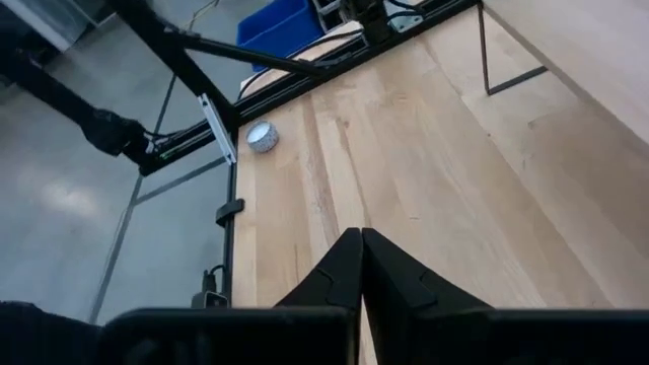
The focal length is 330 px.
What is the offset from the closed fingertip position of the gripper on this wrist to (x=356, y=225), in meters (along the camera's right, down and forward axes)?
(0.031, 0.038, 0.348)

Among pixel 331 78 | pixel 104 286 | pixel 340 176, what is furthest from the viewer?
pixel 104 286

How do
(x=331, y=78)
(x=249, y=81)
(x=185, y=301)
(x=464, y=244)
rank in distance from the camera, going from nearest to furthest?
(x=464, y=244)
(x=331, y=78)
(x=249, y=81)
(x=185, y=301)

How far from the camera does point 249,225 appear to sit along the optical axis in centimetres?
55.3

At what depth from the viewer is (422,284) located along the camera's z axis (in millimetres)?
66

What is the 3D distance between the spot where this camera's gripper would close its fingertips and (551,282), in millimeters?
306

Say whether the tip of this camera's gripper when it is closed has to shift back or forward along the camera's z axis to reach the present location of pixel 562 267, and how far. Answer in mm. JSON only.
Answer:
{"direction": "forward", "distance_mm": 211}

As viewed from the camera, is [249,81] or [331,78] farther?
[249,81]

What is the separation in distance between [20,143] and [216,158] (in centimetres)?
420.9

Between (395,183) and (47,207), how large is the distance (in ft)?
12.508

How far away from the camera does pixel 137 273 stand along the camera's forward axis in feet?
6.468

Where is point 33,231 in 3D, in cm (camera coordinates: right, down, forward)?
(-263.4, 41.6, 290.4)

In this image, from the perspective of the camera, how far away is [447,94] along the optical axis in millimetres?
517

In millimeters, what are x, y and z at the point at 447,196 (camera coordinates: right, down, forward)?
(155, 14, 420)

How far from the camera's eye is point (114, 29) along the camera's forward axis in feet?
17.303

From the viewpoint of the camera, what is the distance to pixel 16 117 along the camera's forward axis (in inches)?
192.04

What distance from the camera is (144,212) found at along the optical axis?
2.324 m

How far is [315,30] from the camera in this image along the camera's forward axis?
7.259ft

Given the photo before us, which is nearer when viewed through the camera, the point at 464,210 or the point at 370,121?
the point at 464,210

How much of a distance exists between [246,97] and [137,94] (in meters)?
3.566

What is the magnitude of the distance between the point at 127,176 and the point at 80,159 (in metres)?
1.153

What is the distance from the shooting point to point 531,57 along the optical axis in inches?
19.02

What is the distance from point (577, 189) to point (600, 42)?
0.156 meters

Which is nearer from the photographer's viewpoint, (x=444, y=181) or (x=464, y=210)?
(x=464, y=210)

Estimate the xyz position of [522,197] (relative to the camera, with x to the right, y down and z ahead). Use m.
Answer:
(0.227, 0.014, 0.376)

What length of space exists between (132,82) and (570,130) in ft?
15.119

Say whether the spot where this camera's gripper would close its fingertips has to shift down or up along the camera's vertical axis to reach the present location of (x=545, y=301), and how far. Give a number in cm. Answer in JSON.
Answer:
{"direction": "down", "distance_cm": 9.3}
